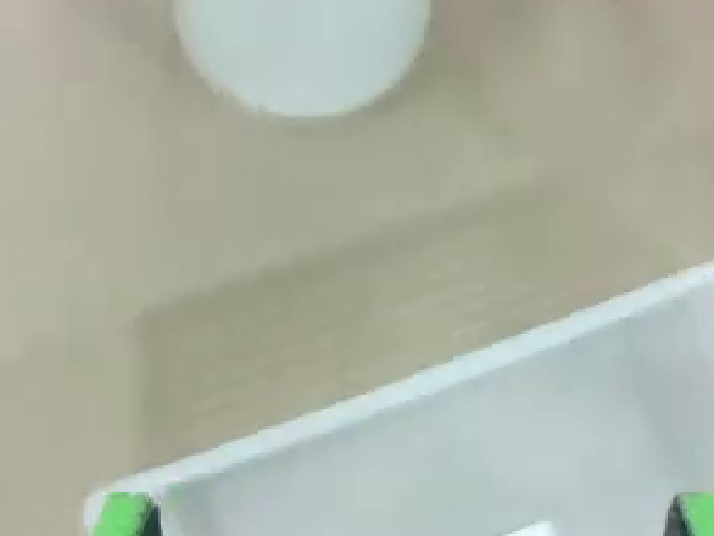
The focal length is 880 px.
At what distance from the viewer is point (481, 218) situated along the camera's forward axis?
0.377m

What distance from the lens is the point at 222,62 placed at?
1.187ft

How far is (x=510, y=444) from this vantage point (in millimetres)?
375

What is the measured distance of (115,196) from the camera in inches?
13.93

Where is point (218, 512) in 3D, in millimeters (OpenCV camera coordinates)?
(-58, 102, 355)

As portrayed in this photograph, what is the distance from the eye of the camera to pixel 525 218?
38.0cm

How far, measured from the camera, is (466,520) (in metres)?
0.370

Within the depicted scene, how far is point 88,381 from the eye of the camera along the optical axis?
34.9 centimetres

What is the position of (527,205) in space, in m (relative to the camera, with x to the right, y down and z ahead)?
(0.075, -0.027, 0.380)

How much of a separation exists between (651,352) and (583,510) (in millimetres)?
79

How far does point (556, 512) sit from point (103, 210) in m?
0.236

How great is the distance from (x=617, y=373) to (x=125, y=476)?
220 mm

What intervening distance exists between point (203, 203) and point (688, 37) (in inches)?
9.52

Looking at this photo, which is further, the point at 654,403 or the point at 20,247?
the point at 654,403

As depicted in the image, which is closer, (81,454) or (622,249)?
(81,454)

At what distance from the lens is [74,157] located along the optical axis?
0.352 meters

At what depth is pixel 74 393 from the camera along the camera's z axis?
0.348 metres

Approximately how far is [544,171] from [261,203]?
0.410 feet

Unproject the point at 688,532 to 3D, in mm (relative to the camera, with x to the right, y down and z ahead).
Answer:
(49, 39, 119)

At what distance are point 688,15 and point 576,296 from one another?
0.151 metres

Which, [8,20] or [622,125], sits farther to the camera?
[622,125]
